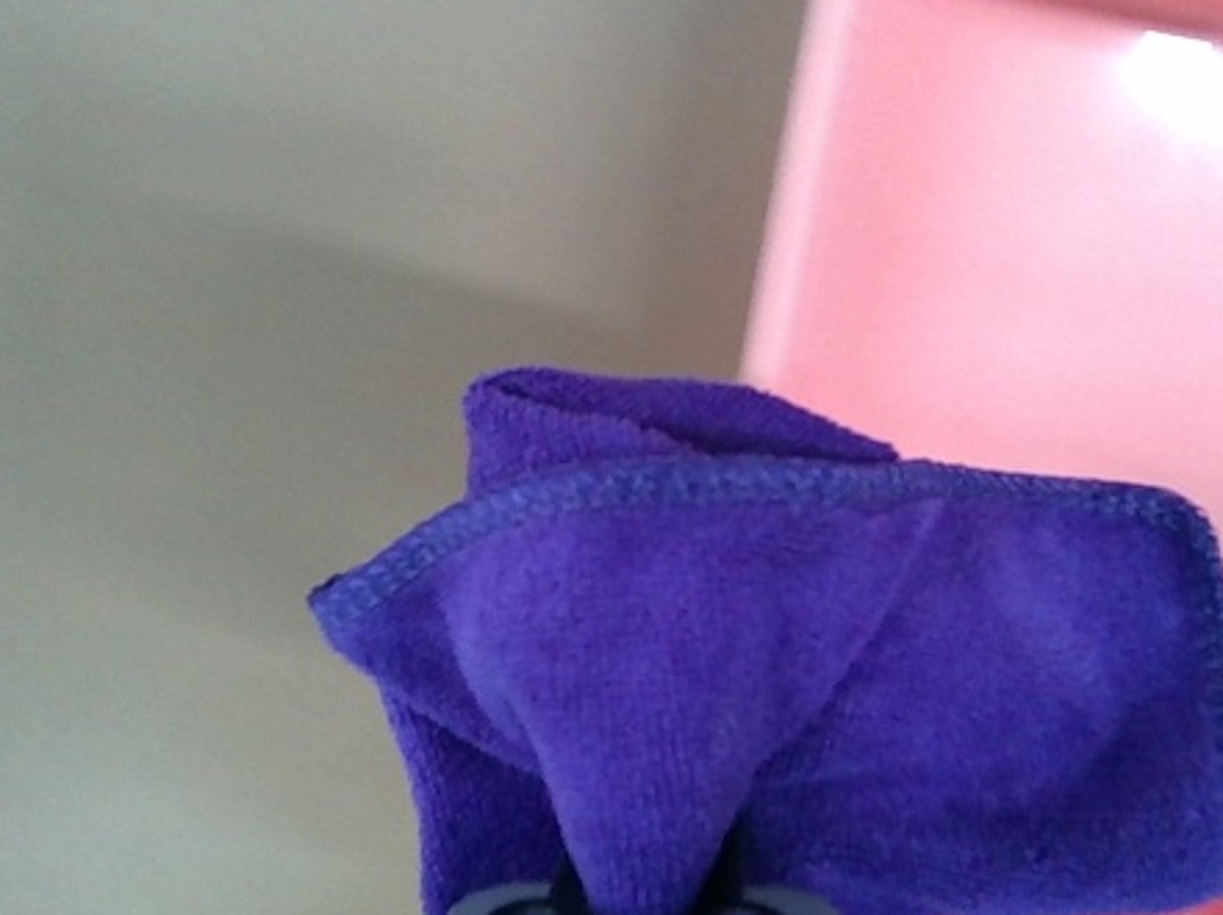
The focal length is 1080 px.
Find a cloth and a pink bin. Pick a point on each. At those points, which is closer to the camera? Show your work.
Cloth: pixel (691, 611), depth ≈ 13.1 cm
Pink bin: pixel (1221, 203), depth ≈ 32.7 cm
Compare the depths: 13.1 < 32.7
Closer: cloth
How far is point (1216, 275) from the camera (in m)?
0.334
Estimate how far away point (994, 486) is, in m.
0.151
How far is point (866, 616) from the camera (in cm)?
14.3
